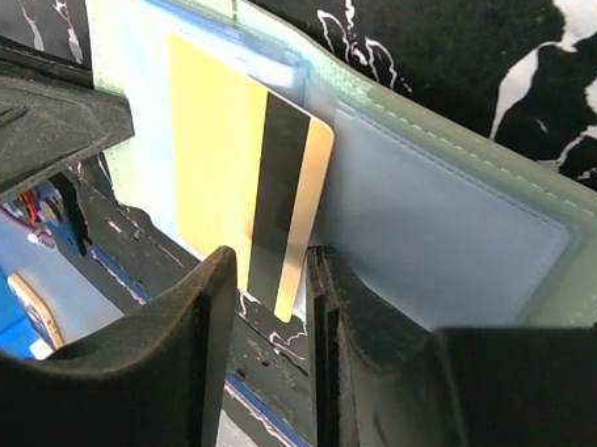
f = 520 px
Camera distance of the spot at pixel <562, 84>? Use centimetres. 8.5 centimetres
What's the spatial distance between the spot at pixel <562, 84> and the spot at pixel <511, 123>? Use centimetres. 1.2 centimetres
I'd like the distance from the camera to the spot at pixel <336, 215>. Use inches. 5.3 inches
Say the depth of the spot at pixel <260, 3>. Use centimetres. 11.9 centimetres
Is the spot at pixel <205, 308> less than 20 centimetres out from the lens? yep
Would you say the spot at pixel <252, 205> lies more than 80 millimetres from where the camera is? yep
